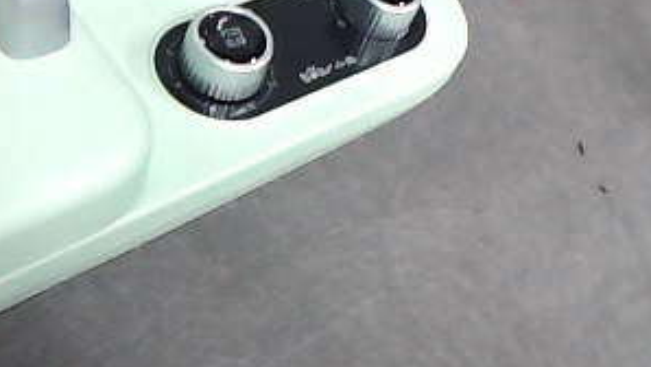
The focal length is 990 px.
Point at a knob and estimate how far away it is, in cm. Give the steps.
Pixel: (228, 44)
Endpoints: (226, 7), (226, 101)
Size in pixels = 101 - 7 = 94 px
Physical size: about 3.8 cm
Depth = focal length * physical size / size in pixels = 990 * 3.8 / 94 = 40.0 cm
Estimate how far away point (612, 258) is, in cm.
50.8
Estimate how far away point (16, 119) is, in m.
0.31
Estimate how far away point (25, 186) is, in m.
0.30
